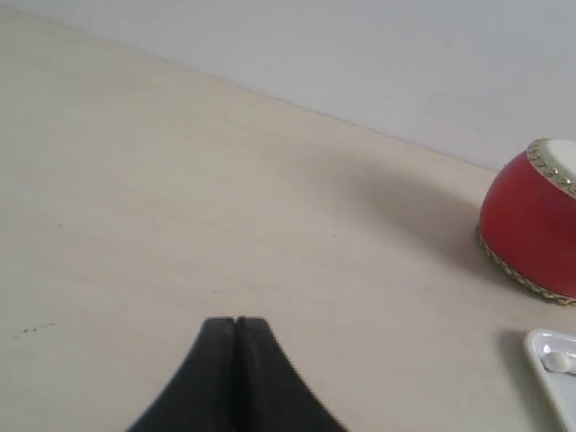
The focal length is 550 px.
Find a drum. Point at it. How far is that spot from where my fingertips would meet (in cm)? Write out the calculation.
Where the fingertips would meet: pixel (242, 358), depth ~ 12.0 cm
Drum: pixel (537, 219), depth ~ 46.1 cm
Forward = object depth - fingertip depth = 46.1 - 12.0 = 34.1 cm
Right of the fingertips ~ 24.8 cm
Down from the fingertips ~ -2.5 cm
Straight-line distance = sqrt(forward**2 + right**2 + down**2) = sqrt(34.1**2 + 24.8**2 + (-2.5)**2) = 42.2 cm
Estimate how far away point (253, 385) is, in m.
0.088
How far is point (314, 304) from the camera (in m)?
0.398
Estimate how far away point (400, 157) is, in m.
0.635
